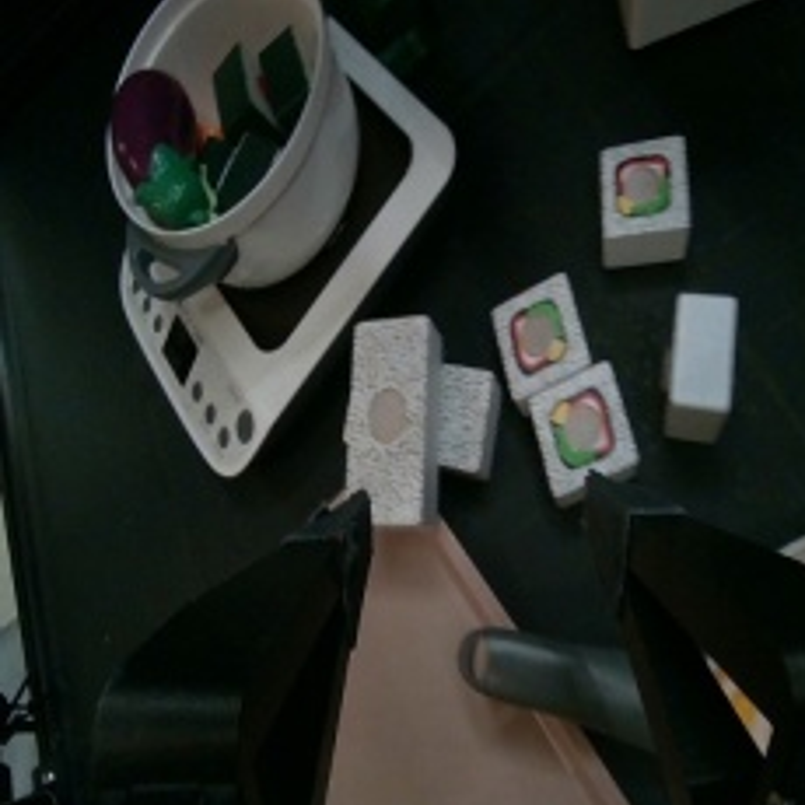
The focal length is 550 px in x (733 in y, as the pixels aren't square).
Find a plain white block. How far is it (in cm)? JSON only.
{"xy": [701, 362], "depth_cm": 22.0}
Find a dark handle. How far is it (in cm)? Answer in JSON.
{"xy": [561, 670], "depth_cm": 20.9}
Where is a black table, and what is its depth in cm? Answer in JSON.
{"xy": [754, 85], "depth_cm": 27.2}
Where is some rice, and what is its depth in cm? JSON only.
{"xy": [393, 425], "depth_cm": 25.0}
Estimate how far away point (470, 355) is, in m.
0.283
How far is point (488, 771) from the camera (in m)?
0.236
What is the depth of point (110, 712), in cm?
7.0
